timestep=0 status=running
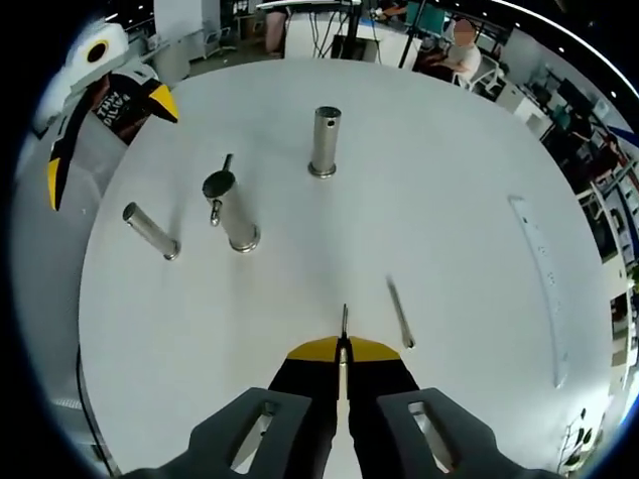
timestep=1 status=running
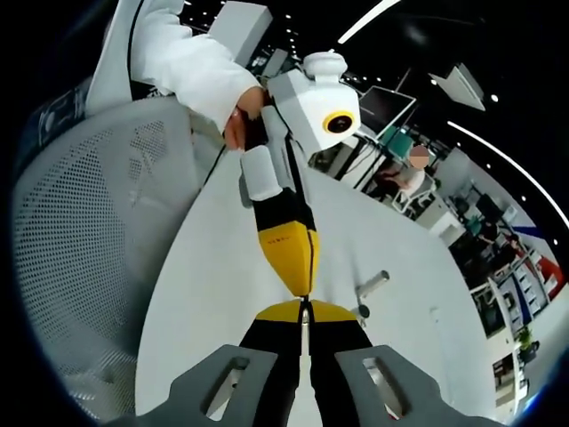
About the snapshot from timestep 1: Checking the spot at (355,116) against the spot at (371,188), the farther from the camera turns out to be the spot at (371,188).
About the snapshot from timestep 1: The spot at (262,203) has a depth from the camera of 11.4 cm.
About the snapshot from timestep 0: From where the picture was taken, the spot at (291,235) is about 16.5 cm away.
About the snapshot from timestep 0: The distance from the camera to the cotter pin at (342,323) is 13.8 cm.
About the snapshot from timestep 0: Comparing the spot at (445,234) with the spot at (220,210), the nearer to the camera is the spot at (220,210).
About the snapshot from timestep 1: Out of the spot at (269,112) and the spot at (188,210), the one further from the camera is the spot at (188,210).
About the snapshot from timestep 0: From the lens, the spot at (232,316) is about 13.5 cm away.
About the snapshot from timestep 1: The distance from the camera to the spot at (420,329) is 29.4 cm.
